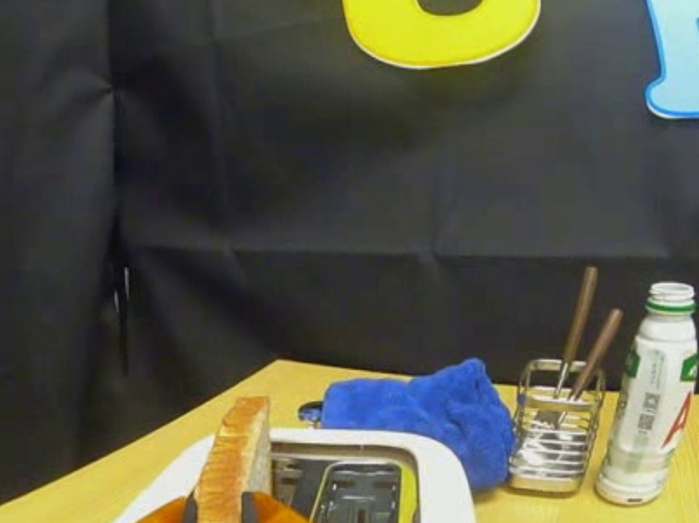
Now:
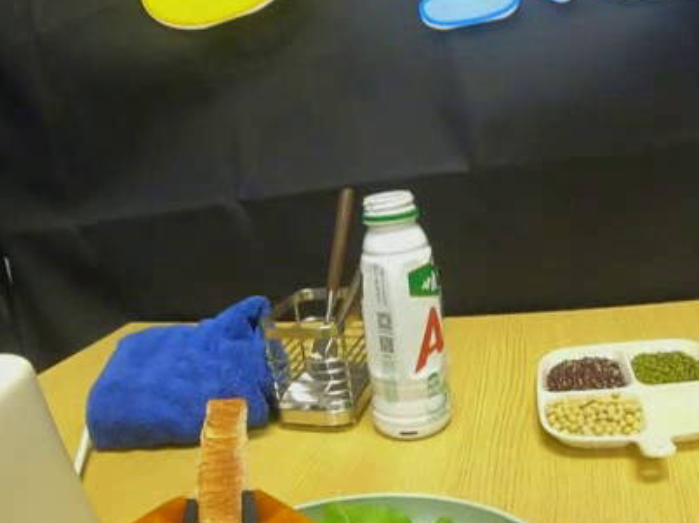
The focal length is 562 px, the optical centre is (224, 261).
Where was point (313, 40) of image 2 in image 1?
[529, 103]
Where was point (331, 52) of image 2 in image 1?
[554, 118]
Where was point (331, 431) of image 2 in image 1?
[556, 496]
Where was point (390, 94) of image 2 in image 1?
[606, 170]
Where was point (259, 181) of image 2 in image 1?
[460, 235]
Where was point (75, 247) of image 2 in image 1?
[227, 274]
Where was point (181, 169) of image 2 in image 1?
[374, 210]
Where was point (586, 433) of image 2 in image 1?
out of view
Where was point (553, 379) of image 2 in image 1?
out of view
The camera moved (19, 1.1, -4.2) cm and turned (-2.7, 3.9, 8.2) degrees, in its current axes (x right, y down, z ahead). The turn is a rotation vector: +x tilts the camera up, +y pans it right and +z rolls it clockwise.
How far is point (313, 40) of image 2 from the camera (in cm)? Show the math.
Match in image 1: (529, 103)
Lens distortion: too large to triangulate
Estimated depth ≈ 61.7 cm
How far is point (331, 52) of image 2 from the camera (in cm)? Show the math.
Match in image 1: (554, 118)
Lens distortion: too large to triangulate
Estimated depth ≈ 60.9 cm
